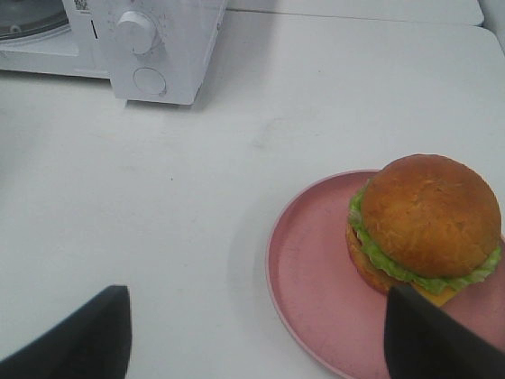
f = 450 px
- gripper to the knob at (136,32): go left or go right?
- Left.
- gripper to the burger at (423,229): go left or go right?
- Right.
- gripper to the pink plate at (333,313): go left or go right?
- Right.
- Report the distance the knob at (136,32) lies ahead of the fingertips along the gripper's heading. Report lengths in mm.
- 363mm.
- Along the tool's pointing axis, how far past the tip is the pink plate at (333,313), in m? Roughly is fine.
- 0.20m.
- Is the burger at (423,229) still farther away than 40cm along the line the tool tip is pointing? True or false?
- False.
